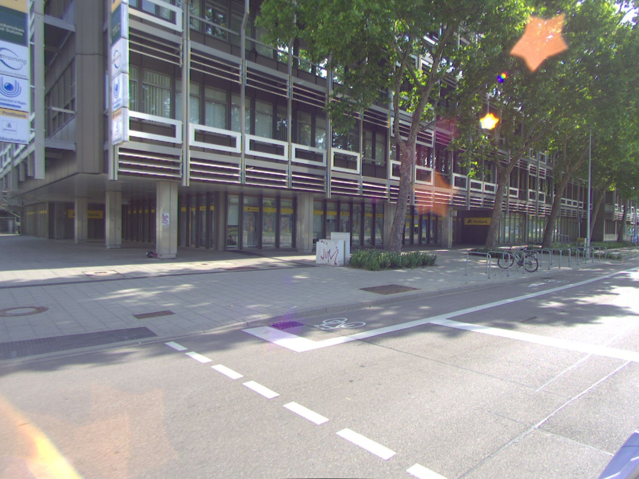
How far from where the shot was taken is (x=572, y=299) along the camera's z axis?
9.51 metres

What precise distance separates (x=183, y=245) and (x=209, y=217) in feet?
12.2

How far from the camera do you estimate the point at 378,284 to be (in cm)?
1087

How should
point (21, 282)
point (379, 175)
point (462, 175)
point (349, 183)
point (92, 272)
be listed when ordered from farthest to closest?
point (462, 175) → point (379, 175) → point (349, 183) → point (92, 272) → point (21, 282)

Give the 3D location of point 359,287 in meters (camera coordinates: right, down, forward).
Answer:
(1.03, 1.20, 10.27)

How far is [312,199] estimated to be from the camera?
2134cm

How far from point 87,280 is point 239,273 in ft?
13.3

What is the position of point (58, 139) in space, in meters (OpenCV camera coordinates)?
(-9.01, -3.31, 13.89)

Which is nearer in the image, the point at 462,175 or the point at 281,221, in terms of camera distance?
the point at 281,221

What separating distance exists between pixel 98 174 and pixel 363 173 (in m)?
13.9

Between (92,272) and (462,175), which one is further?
(462,175)

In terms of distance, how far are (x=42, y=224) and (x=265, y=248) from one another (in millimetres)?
24545

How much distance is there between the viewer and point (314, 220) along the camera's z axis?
25.6m

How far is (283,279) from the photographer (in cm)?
1136

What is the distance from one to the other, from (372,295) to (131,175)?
1068 cm

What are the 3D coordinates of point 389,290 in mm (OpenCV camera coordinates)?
(1769, 1219, 9884)

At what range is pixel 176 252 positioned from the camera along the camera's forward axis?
1908 cm

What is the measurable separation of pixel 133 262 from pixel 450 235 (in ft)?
78.3

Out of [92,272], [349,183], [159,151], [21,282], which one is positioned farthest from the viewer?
[349,183]

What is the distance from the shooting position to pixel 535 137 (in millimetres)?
21565

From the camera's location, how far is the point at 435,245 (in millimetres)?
31263

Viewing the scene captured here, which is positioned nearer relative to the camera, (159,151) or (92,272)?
(92,272)

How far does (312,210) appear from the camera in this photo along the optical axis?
986 inches
